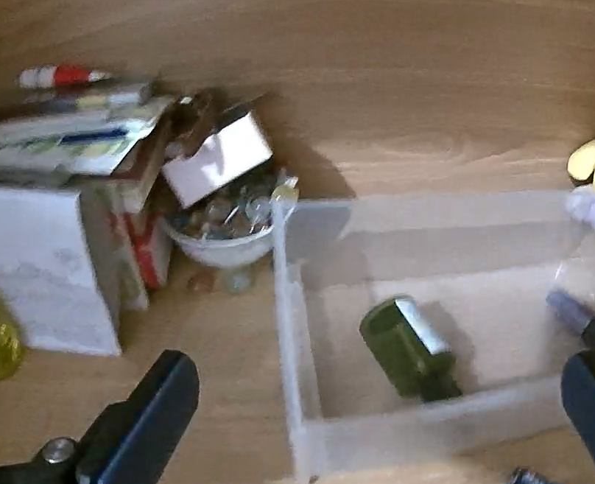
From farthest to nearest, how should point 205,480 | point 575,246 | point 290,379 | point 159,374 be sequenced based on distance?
point 575,246 → point 205,480 → point 290,379 → point 159,374

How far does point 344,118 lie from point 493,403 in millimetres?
264

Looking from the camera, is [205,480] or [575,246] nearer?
[205,480]

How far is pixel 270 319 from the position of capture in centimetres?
32.6

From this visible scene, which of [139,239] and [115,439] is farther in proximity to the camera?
[139,239]

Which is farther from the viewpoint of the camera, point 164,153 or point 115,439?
point 164,153

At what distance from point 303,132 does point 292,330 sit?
8.14 inches

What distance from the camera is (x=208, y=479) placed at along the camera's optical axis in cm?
23.3

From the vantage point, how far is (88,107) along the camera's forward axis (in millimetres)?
288

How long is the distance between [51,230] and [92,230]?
0.026 meters

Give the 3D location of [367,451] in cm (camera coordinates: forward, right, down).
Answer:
(20.8, 3.1, 10.5)

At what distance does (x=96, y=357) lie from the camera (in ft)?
0.979

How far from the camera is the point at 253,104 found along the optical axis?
1.174 feet

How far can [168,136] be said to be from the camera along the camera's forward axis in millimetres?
323

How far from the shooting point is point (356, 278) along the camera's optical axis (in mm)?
344

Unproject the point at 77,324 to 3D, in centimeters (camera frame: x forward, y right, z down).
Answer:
(28.3, -15.4, 5.6)

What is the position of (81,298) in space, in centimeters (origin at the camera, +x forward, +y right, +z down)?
(26.5, -14.0, 3.6)

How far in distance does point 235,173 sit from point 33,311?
0.178 meters

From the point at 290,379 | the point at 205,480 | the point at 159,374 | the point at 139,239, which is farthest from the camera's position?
the point at 139,239

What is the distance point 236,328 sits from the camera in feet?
1.051

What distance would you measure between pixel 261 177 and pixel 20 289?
0.200 metres

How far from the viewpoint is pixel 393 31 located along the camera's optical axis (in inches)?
12.74

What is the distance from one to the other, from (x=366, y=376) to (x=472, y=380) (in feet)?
0.235
